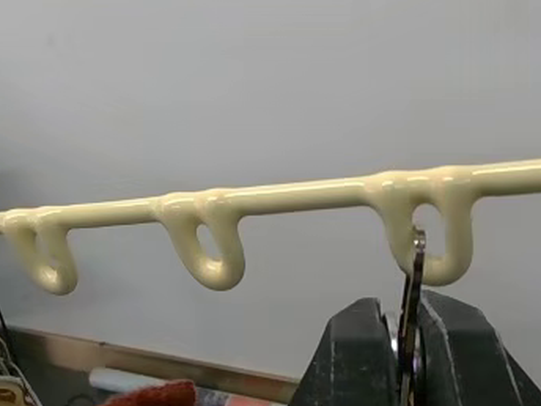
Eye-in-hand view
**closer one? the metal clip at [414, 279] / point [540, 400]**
point [540, 400]

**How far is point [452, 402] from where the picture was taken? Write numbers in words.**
seven centimetres

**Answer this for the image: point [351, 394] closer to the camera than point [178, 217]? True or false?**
true

